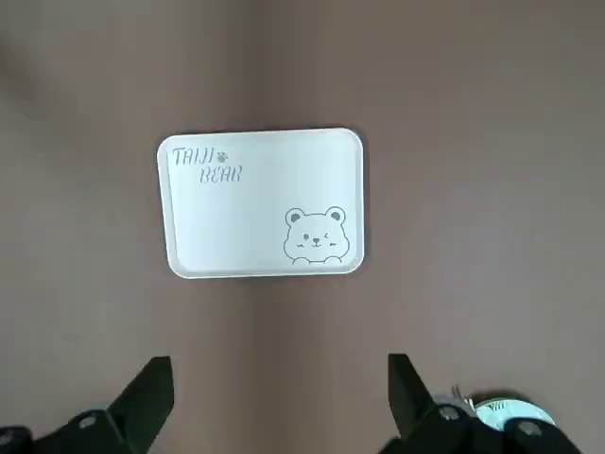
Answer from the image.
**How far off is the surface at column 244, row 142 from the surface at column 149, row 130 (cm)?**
14.5 centimetres.

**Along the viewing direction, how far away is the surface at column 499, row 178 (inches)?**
21.7 inches.

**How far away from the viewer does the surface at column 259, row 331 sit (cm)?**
60.1 centimetres.

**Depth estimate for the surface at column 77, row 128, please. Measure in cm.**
55.2 centimetres.

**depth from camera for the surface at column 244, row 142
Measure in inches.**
21.6 inches.

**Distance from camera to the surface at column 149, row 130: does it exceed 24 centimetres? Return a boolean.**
True

